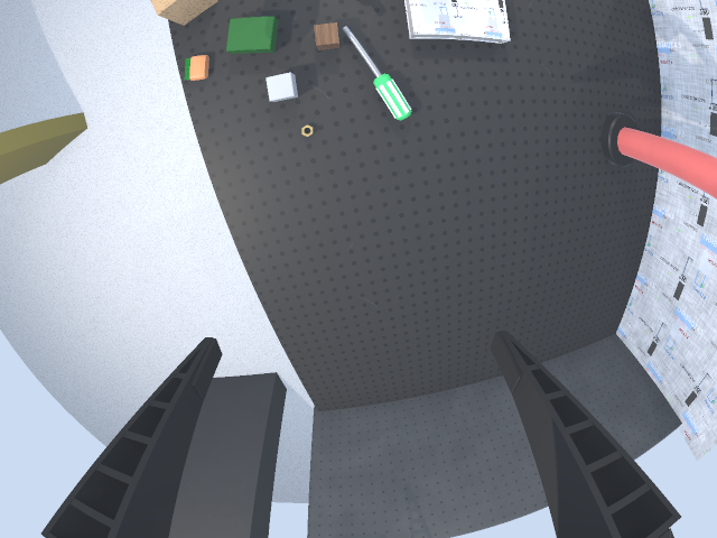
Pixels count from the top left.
Work out how far the spot at <556, 272> is from the camera's viewpoint. Report lengths in metres. Reply in plain English.
The distance from the camera to the spot at <556, 272> is 0.446 meters.
depth from camera for the screwdriver at <384, 84>
Report lengths in metres. Reply in plain English.
From the lens, the screwdriver at <384, 84> is about 0.284 meters away.
how much further back is the nut at <305, 133> compared to the cube at <281, 86>
Report lengths in metres. Reply in plain English.
The camera's distance to the nut at <305, 133> is greater than its distance to the cube at <281, 86> by 0.049 meters.
What is the distance between the camera and the spot at <38, 209> (metres)? Reply in plain English.
From the lens, the spot at <38, 209> is about 1.048 meters away.
Can you tell how far the block at <326, 36> is from the camera (metres)? Reply in plain English.
The block at <326, 36> appears at a camera distance of 0.247 meters.
